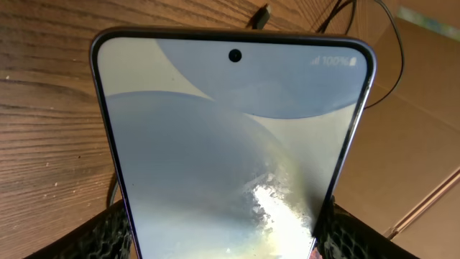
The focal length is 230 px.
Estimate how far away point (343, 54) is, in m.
0.06
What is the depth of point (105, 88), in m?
0.06
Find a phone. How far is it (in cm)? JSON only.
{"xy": [230, 150], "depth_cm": 7.3}
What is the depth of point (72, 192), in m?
0.18
